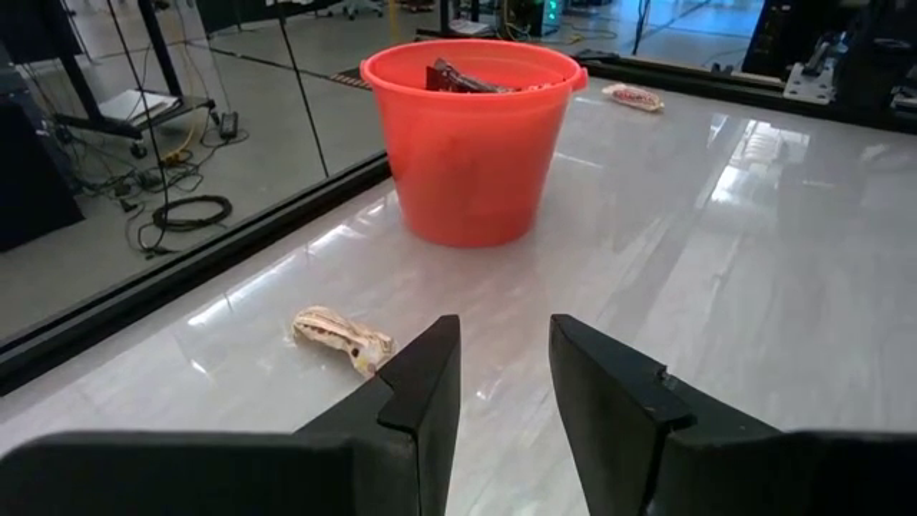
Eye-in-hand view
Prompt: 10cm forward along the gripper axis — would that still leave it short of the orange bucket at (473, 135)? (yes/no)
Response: yes

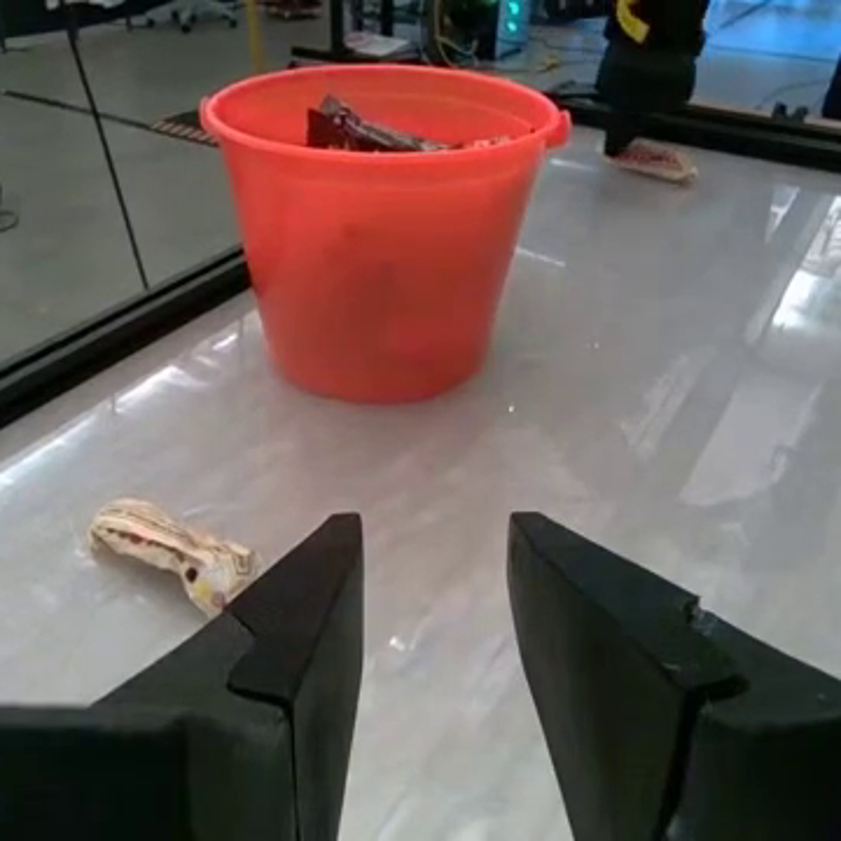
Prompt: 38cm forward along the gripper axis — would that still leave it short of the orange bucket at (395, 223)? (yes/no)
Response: no

